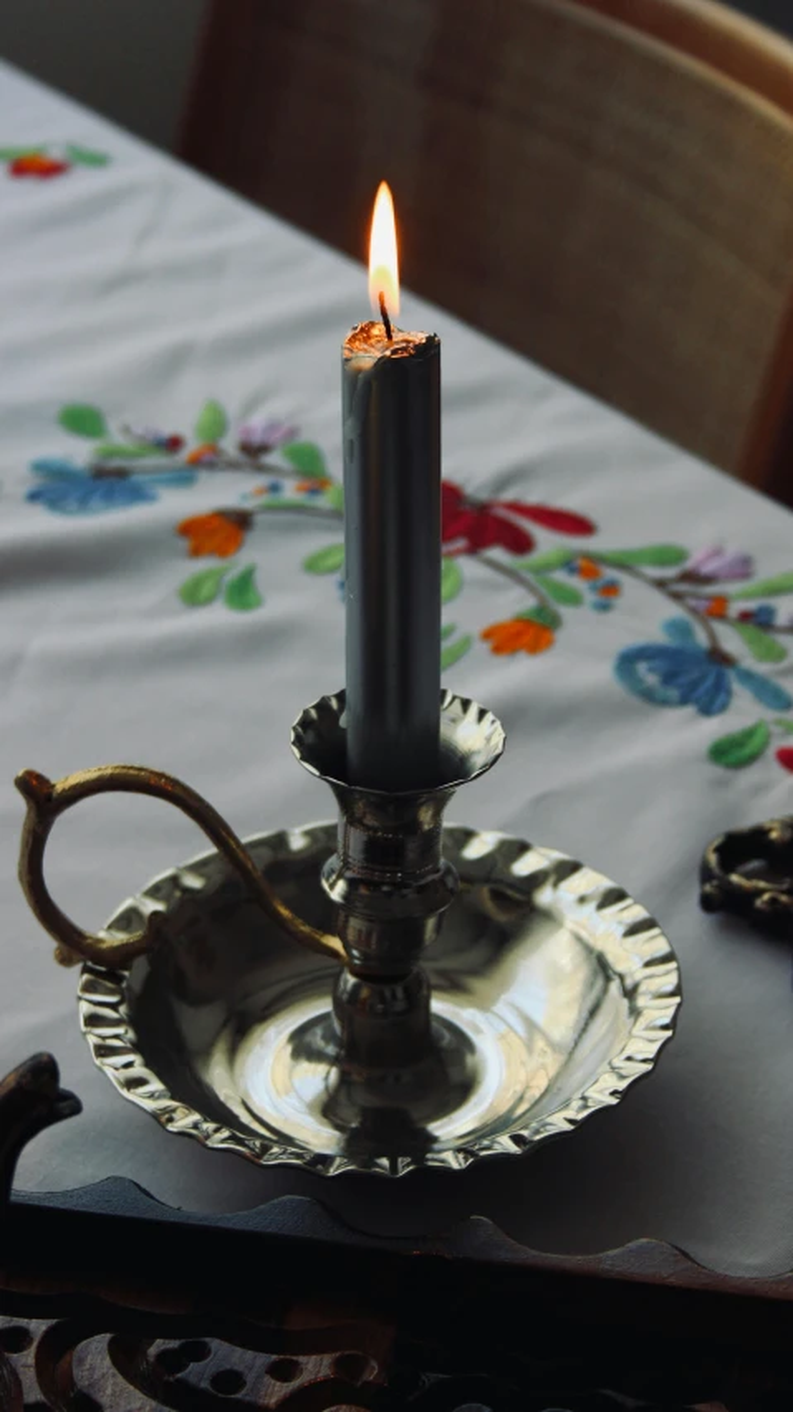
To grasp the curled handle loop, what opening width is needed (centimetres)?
4.5cm
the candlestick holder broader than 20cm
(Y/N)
N
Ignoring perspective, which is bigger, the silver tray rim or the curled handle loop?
the silver tray rim
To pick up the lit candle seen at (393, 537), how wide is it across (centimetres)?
1.9cm
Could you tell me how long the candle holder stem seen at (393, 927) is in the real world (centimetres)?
10.1cm
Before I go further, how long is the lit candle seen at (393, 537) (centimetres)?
12.6cm
